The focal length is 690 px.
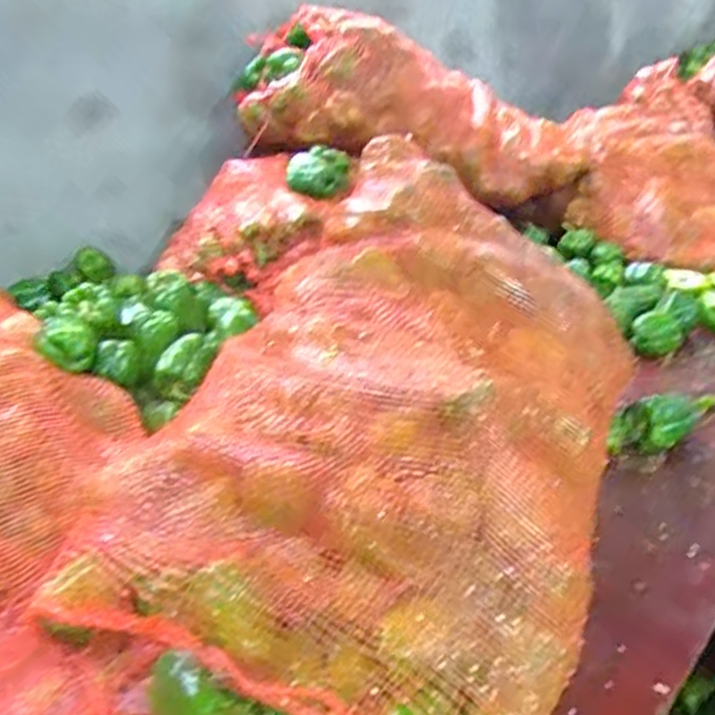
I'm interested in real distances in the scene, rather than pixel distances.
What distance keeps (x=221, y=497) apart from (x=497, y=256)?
0.410 m

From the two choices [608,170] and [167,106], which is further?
[608,170]

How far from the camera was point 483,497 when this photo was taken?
618 mm

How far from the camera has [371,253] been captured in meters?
0.821

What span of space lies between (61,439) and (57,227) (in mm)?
671

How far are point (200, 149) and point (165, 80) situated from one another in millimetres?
148

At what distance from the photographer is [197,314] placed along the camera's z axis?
3.591 feet

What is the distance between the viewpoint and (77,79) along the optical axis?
3.913 feet

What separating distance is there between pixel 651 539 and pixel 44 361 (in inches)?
30.45

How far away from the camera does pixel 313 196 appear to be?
1.146 m

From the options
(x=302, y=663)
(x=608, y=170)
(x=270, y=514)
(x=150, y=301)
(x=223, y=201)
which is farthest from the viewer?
(x=608, y=170)

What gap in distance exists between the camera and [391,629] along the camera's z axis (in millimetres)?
586

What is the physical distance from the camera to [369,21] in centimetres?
131.9

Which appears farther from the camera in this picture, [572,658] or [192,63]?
[192,63]

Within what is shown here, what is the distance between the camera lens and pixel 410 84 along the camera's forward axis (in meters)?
1.348

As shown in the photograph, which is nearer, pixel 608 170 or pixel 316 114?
pixel 316 114

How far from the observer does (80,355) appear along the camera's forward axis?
907 mm

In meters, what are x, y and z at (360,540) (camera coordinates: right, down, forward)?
(0.002, 0.165, 0.623)

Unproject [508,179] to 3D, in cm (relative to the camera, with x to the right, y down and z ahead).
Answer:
(32.3, -38.0, 146.7)

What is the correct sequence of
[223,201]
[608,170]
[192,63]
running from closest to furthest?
1. [223,201]
2. [192,63]
3. [608,170]

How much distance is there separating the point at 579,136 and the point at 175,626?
1.369 meters

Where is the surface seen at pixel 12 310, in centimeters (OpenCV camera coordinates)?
(-46.4, -6.4, 93.1)

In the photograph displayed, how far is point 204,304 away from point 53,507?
42.2cm
